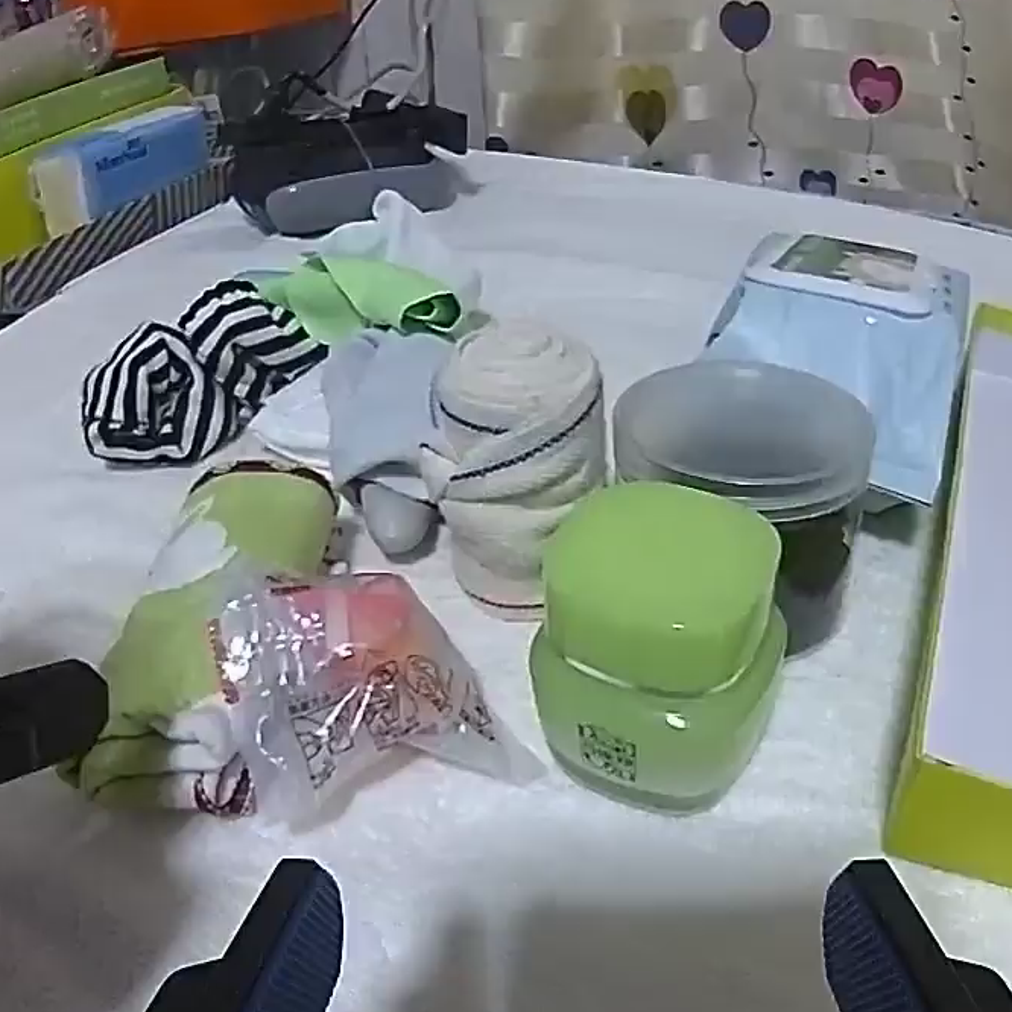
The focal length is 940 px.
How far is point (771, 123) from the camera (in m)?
0.69
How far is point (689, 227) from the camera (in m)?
0.52
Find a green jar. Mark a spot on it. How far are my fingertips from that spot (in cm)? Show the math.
Where the fingertips would meet: at (581, 899), depth ≈ 12.9 cm
Green jar: at (660, 640), depth ≈ 18.0 cm
Forward = object depth - fingertip depth = 18.0 - 12.9 = 5.1 cm
Right of the fingertips ≈ 1.6 cm
Down from the fingertips ≈ -3.7 cm
Straight-line distance = sqrt(forward^2 + right^2 + down^2) = sqrt(5.1^2 + 1.6^2 + (-3.7)^2) = 6.5 cm
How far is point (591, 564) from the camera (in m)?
0.19
